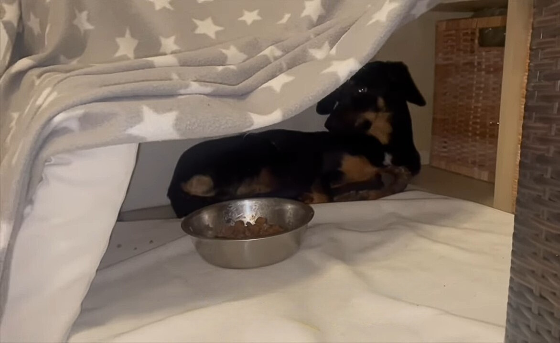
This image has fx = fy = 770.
The real-world distance between the stainless steel food bowl at (249, 246) and the black and tan puppy at (317, 156) is approximately 32 centimetres.
The camera depth at the stainless steel food bowl at (249, 246) is 107 centimetres.
The straight-line distance between the surface at (213, 73) and the surface at (26, 212) is 28 centimetres.
The estimated depth of the black and tan puppy at (317, 156) from the camera is 134 centimetres.
The 3D distance between the surface at (96, 147) and the surface at (400, 181) comes to 64 centimetres.
Between the surface at (26, 212) and the surface at (400, 181), the one that lies farther from the camera is the surface at (400, 181).
Looking through the camera, the surface at (96, 147) is about 89 centimetres away.
